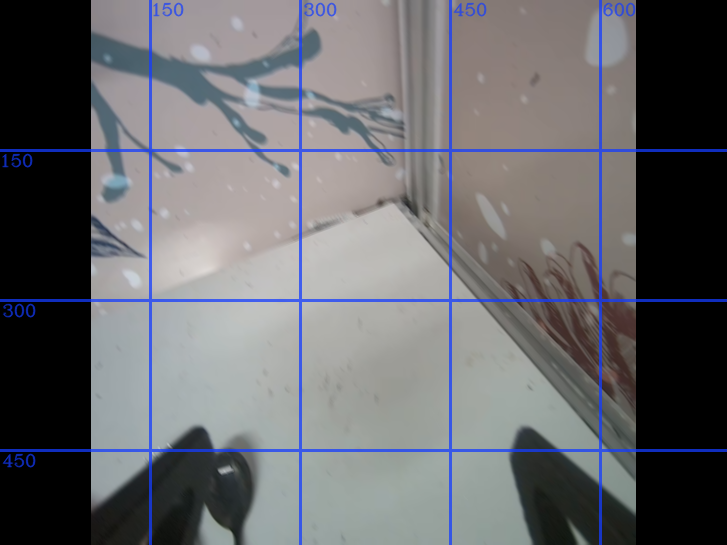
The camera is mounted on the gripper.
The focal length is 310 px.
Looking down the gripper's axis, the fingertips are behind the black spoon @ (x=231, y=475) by 95 millimetres.
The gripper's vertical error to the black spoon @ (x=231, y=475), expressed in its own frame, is 174 millimetres down.
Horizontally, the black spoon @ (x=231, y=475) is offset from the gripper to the left.
